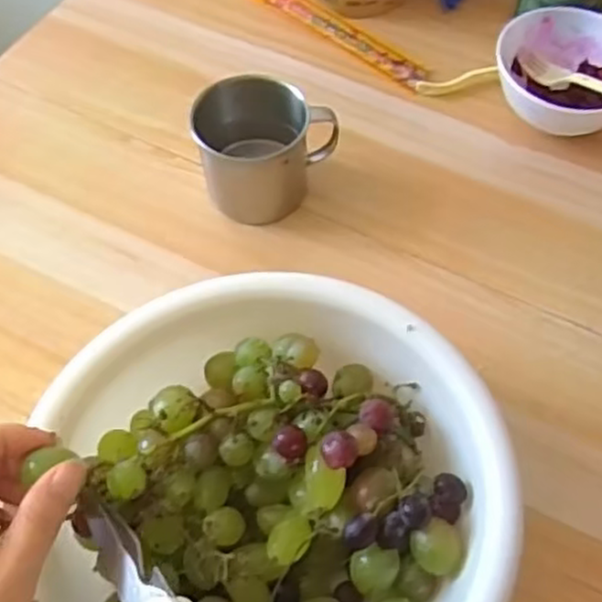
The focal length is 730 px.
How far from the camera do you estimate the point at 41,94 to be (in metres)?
0.577

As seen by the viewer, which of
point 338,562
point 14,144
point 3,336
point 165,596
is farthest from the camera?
point 14,144

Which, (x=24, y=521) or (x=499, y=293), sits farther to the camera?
(x=499, y=293)

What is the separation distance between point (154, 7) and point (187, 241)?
241 millimetres

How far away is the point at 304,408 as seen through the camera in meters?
0.365

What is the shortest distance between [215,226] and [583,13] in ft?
1.045

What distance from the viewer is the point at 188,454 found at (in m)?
0.364

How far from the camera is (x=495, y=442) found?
346 millimetres

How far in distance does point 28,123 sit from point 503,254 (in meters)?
0.356

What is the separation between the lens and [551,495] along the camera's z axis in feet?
1.307

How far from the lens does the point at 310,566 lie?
1.201 feet

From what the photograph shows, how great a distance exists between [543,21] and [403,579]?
1.370 feet

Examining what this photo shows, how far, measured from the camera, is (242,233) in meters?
0.504

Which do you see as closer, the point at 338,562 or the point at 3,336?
the point at 338,562

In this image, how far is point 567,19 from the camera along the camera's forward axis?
1.794 feet

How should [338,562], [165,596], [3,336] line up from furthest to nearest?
1. [3,336]
2. [338,562]
3. [165,596]

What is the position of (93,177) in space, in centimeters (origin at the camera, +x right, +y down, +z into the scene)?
(-14.4, -8.6, 52.9)

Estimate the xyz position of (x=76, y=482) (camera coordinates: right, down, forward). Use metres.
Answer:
(-0.090, 0.074, 0.304)

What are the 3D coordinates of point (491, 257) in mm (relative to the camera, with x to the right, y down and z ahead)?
(129, -29, 486)

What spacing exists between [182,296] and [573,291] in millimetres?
252

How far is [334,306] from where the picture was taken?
38.7cm

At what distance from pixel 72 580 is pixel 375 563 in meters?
0.137

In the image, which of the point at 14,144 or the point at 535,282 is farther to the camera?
the point at 14,144
